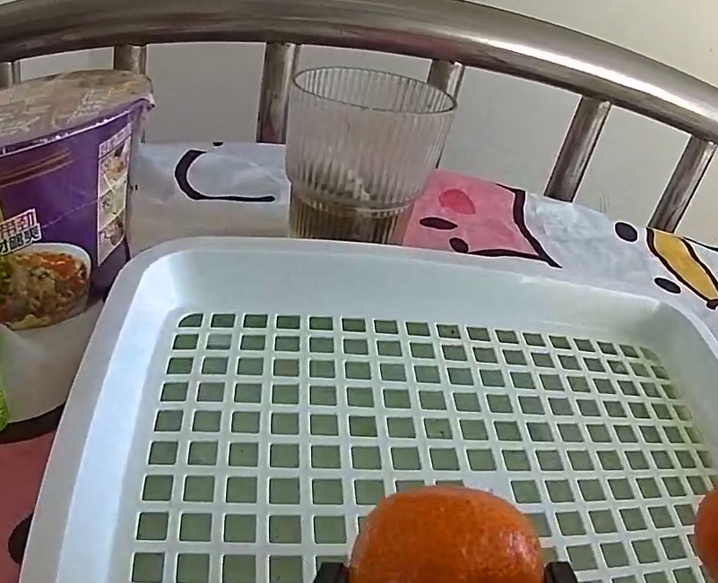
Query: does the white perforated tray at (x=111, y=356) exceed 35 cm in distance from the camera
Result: no
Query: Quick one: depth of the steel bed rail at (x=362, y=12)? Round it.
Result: 42 cm from the camera.
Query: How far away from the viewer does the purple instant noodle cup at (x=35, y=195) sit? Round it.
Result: About 21 cm.
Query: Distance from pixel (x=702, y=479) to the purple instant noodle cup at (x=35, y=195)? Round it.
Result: I get 33 cm.
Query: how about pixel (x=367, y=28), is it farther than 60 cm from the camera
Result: no
